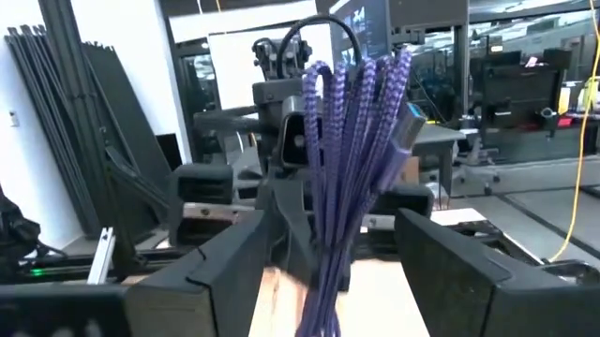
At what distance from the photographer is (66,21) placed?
1.614 feet

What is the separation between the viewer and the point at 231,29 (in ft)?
9.697

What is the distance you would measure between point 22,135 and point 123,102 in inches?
30.89

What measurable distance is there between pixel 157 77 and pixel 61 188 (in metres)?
1.417

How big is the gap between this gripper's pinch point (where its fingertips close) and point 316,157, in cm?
2.7

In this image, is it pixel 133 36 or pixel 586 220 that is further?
pixel 133 36

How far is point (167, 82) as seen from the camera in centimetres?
329.6

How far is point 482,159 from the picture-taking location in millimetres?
3082

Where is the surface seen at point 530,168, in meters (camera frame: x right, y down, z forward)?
(2.428, 0.002, 3.253)

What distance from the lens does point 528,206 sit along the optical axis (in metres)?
2.520

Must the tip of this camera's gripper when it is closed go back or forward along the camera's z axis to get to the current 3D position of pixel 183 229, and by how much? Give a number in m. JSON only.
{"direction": "forward", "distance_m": 0.093}

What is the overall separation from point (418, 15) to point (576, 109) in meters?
1.627

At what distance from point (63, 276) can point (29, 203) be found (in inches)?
98.26

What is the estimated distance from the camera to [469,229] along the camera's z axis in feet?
1.974

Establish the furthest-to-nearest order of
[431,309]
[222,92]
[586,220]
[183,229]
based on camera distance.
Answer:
[222,92]
[586,220]
[183,229]
[431,309]

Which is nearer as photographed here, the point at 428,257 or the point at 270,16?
the point at 428,257

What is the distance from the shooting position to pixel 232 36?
2.815 m

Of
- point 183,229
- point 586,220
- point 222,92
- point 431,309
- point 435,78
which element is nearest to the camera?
point 431,309

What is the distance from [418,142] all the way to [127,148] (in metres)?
2.607

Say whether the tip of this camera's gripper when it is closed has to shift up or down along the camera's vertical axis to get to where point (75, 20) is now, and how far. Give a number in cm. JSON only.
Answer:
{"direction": "up", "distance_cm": 26.9}

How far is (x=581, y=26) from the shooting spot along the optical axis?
2989 millimetres

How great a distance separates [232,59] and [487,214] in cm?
262.7

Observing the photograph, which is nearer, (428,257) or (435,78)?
(428,257)

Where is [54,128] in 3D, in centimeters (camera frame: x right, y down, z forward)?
(-209.1, -32.6, 249.2)

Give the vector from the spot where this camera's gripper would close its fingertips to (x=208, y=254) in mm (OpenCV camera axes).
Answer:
(-33, 2, -39)

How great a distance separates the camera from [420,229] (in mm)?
85

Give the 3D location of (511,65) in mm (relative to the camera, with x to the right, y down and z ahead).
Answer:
(1233, -619, 1802)
